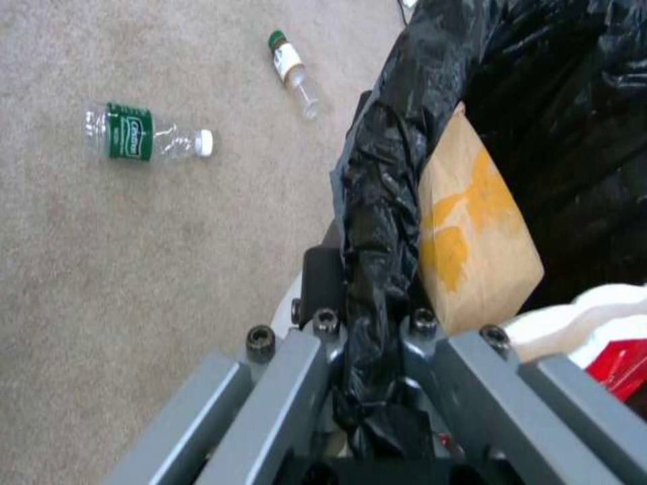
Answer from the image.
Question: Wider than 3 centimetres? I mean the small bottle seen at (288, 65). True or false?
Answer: true

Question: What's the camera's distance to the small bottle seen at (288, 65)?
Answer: It's about 70.9 centimetres away.

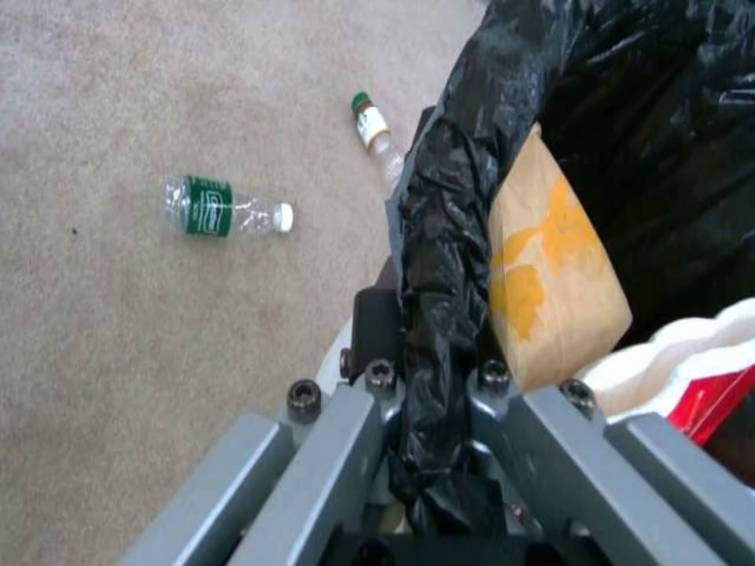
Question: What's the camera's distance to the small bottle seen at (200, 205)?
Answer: It's about 49.1 centimetres away.

